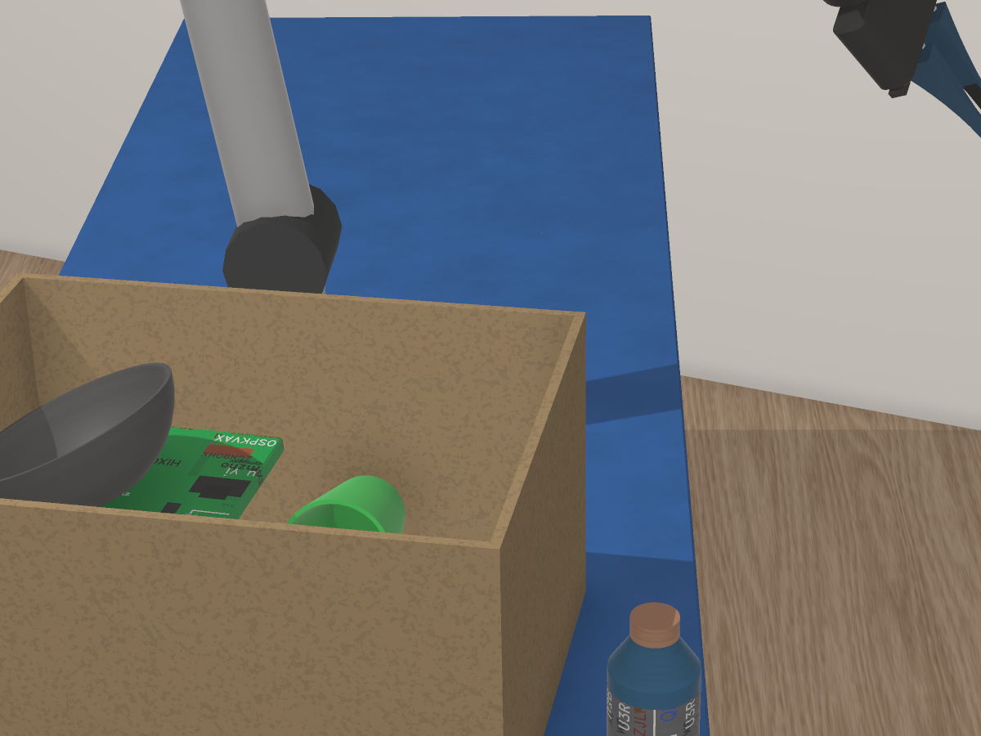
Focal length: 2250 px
depth order the bottle @ 653,678 vs the point at 656,398 - farther ... the point at 656,398
distance from the bottle @ 653,678 to the bowl @ 78,424 ... 0.4 metres
range to the point at 102,275 ... 2.1 metres
measured depth of the point at 716,659 ... 3.2 metres
est. distance the point at 240,710 to the point at 205,383 ... 0.3 metres
the bowl @ 78,424 z distance from camera ... 1.5 metres
Euclidean the point at 102,275–the point at 656,398 ... 0.6 metres
